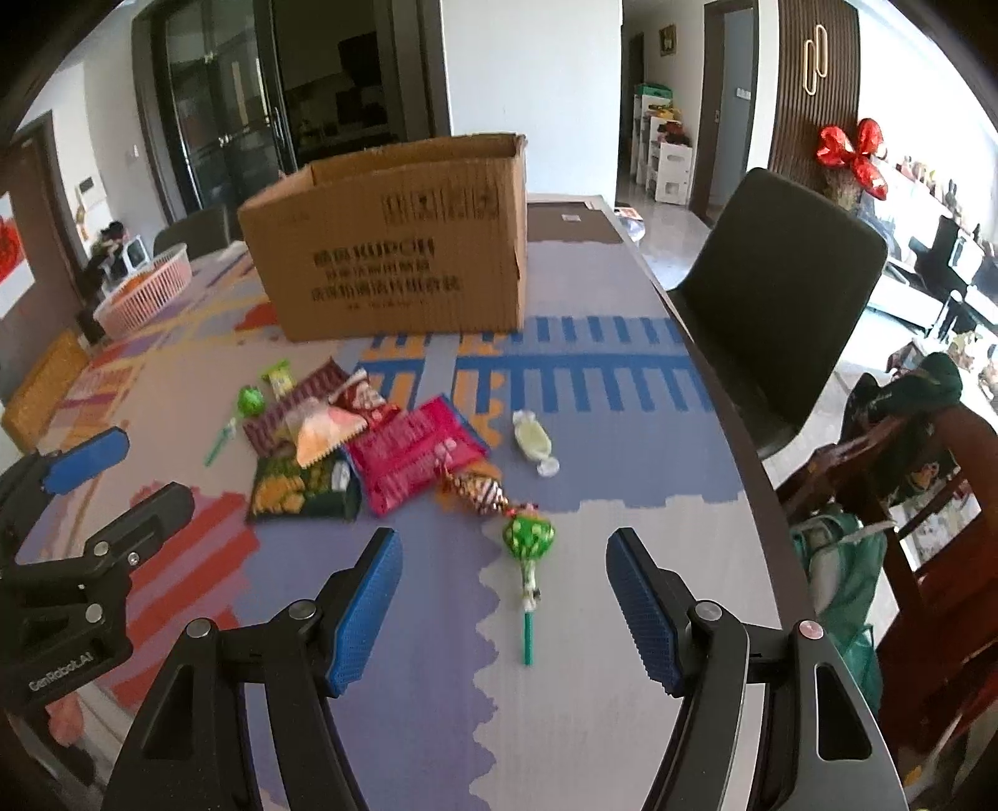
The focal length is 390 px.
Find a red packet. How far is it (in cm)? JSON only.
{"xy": [400, 457], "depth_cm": 21.9}
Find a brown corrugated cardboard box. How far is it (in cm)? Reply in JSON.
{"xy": [403, 237], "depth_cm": 24.8}
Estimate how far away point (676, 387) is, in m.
0.270
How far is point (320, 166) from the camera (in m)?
0.309
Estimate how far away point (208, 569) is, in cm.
18.6
